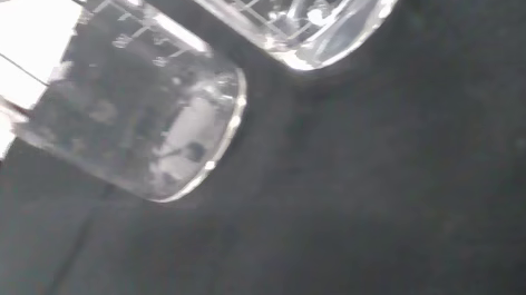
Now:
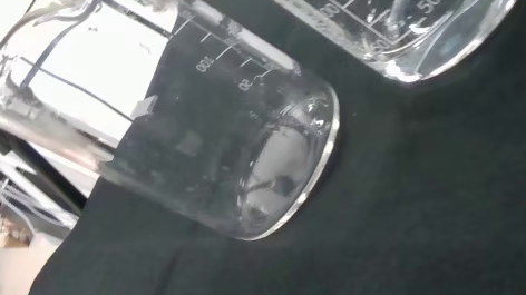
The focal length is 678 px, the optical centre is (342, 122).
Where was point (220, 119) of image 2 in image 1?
[136, 94]
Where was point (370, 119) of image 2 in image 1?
[271, 99]
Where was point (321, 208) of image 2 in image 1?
[226, 175]
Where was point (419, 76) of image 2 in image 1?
[312, 66]
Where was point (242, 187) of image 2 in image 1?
[155, 154]
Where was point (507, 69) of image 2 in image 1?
[382, 65]
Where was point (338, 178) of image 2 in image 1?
[241, 150]
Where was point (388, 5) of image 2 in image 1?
[288, 3]
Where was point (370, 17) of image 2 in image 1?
[272, 13]
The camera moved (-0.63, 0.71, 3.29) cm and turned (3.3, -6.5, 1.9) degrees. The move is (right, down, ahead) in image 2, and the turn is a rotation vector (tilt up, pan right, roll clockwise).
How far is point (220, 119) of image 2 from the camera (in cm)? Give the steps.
Same point in image 1: (136, 94)
Lens distortion: small
Without the rotation = (136, 94) rotated by (-3.3, 6.5, -1.9) degrees = (217, 139)
Shift in y = 139 - 119 = 20 px
Pixels from centre = 139 - 122 = 17 px
Depth = (focal length * move down - pixels from centre * move ahead) / shift = (678 * 0.71 - 17 * 3.29) / 20 = (481.38 - 55.93) / 20 = 425.45 / 20 = 21.3 cm
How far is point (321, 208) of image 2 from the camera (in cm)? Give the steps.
Same point in image 1: (226, 175)
Lens distortion: small
Without the rotation = (226, 175) rotated by (-3.3, 6.5, -1.9) degrees = (306, 216)
Shift in x = 306 - 321 = -15 px
Pixels from centre = 306 - 342 = -36 px
Depth = (focal length * move right - pixels from centre * move ahead) / shift = (678 * (-0.63) - (-36) * 3.29) / (-15) = (-427.14 - (-118.44)) / (-15) = -308.7 / (-15) = 20.6 cm
